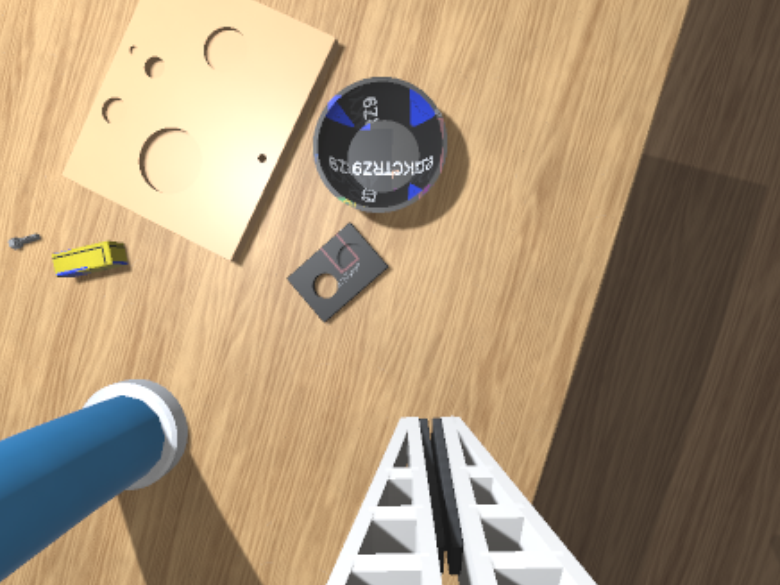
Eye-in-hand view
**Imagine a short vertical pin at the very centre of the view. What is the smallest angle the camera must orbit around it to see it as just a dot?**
5 degrees

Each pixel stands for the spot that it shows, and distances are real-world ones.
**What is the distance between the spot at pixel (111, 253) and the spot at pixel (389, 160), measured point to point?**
24.1cm

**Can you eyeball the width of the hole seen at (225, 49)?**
3.7cm

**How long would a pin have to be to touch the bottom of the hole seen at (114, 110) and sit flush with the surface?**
0.6cm

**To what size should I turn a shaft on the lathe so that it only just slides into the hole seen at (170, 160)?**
5.5cm

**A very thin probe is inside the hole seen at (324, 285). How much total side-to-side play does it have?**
2.1cm

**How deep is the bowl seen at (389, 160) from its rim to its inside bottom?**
3.2cm

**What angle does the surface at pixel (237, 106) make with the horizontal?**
0 degrees

